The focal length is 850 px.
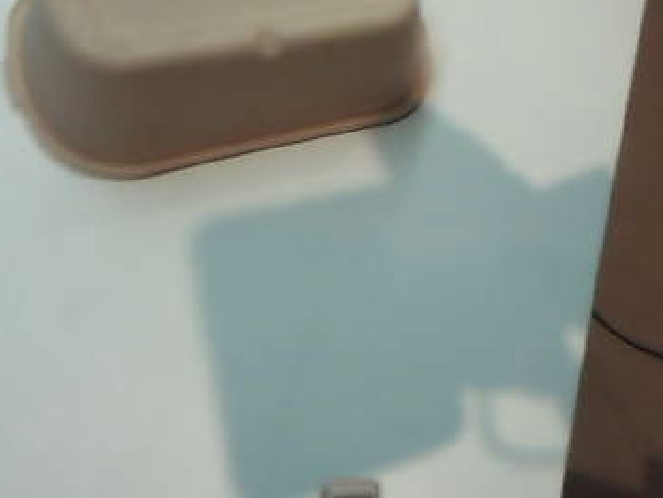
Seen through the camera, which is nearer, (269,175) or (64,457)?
(64,457)

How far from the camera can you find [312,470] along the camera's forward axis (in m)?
0.331

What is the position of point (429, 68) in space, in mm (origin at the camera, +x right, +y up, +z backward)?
(49, 92, -428)

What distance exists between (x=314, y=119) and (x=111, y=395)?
14.8 cm

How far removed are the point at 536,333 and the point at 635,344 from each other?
943 millimetres

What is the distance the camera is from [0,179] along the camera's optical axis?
0.364 meters

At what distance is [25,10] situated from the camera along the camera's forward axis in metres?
0.397

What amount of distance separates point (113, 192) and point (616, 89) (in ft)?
0.861

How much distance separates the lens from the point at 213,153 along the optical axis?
385 millimetres

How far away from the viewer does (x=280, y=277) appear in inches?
14.35

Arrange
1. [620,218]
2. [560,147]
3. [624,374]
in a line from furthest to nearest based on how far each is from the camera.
[620,218] > [624,374] > [560,147]

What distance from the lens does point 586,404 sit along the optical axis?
3.893 feet

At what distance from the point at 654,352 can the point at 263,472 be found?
3.419 feet

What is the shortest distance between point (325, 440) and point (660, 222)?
3.757 ft

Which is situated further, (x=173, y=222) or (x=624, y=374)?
(x=624, y=374)

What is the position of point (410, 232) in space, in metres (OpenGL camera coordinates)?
(0.036, 0.008, -0.384)

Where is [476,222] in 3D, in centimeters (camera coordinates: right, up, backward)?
(6.7, 1.2, -39.2)

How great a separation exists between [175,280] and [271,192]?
5.8cm

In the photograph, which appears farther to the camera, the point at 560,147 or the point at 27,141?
the point at 560,147

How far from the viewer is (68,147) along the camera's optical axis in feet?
1.223

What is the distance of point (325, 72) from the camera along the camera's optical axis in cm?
37.7

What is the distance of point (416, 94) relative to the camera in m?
0.408

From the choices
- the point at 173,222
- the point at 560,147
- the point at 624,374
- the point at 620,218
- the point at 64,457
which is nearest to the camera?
the point at 64,457
